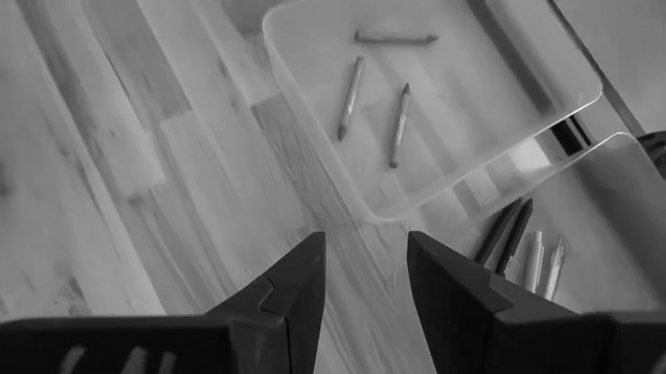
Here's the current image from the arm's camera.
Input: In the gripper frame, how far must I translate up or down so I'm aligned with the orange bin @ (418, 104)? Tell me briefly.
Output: Go 1.5 centimeters up.
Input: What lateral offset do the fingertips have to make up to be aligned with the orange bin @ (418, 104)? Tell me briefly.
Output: From here, 6.8 centimeters right.
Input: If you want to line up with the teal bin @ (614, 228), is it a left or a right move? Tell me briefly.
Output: I'm going with right.
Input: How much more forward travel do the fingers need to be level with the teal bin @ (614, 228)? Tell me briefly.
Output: 21.5 centimeters in the pointing direction.
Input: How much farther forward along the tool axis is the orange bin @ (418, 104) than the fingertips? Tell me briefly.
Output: 25.2 centimeters.
